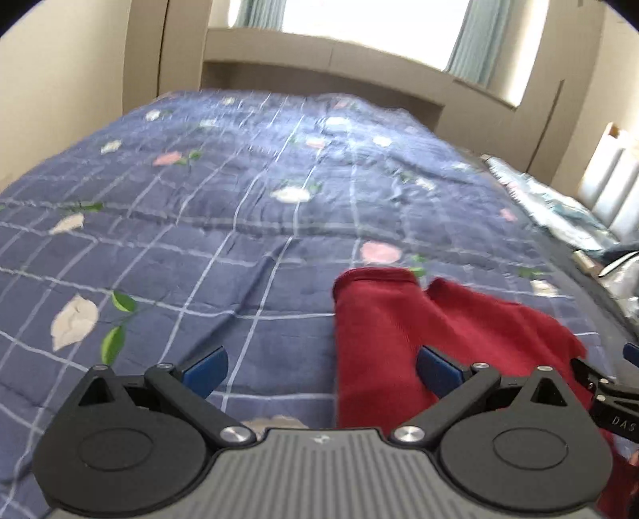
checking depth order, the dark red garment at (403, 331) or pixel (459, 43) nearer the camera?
dark red garment at (403, 331)
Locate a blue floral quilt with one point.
(224, 208)
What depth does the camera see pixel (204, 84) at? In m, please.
1.338
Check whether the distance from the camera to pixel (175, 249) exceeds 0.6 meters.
No
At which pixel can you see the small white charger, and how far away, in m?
No small white charger in view
